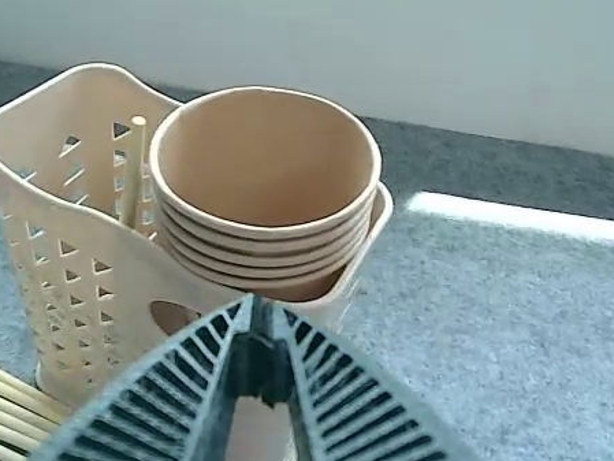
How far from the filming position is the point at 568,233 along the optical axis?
479 millimetres

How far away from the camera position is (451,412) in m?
0.350

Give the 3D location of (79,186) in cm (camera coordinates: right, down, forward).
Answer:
(-10.6, -2.0, 28.6)

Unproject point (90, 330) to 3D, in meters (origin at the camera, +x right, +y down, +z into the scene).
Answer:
(-0.089, 0.041, 0.258)

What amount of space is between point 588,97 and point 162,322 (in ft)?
1.459

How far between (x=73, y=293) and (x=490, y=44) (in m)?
0.394

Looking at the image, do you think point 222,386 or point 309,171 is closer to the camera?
point 222,386

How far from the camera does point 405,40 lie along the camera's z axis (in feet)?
1.644

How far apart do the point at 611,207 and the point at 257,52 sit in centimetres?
32.2

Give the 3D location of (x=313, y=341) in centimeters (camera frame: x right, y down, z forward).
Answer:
(0.1, 2.1, 11.9)

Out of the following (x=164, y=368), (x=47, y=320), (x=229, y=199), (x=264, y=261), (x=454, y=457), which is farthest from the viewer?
(x=47, y=320)

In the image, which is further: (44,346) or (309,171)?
(44,346)

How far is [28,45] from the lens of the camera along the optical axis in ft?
1.721

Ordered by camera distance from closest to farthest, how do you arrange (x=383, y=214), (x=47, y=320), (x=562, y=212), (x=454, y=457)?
1. (x=454, y=457)
2. (x=383, y=214)
3. (x=47, y=320)
4. (x=562, y=212)

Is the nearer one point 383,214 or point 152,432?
point 152,432

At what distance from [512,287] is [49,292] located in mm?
300

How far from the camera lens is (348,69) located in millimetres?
523

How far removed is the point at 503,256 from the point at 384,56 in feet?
0.632

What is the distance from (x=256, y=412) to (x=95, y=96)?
147 mm

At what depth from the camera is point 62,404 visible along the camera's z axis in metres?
0.316

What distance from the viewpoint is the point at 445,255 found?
1.439 feet

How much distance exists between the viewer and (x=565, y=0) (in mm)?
471

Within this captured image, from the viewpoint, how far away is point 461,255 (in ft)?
1.448
